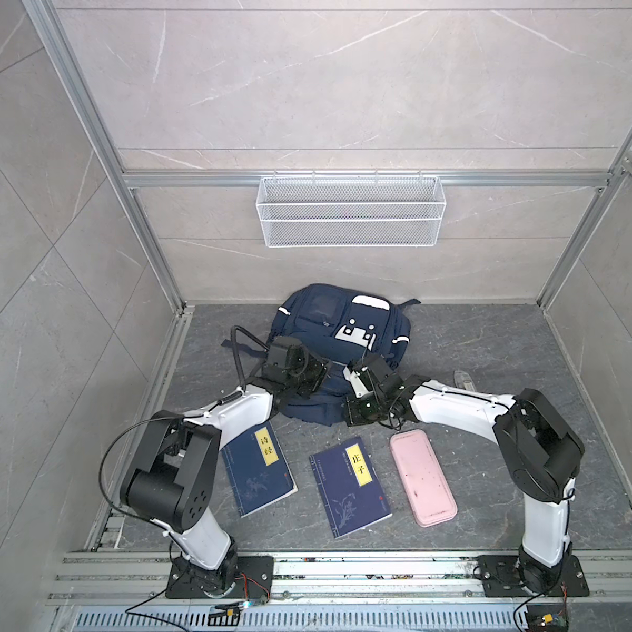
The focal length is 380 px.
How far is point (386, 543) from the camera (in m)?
0.79
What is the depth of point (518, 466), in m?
0.52
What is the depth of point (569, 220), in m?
1.04
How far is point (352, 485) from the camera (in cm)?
85.8
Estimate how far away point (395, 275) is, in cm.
119.5
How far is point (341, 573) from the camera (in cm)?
76.4
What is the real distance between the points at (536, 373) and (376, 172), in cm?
69.2
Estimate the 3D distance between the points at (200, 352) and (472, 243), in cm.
84.7
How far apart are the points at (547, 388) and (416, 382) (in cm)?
54.0
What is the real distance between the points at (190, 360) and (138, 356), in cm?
13.3
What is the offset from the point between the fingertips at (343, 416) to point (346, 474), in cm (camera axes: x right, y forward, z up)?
0.6, -5.6, -12.0
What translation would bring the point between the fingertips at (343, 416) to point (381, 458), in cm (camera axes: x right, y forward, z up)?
8.8, -2.0, -9.7
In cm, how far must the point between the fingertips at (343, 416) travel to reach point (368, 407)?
14.2
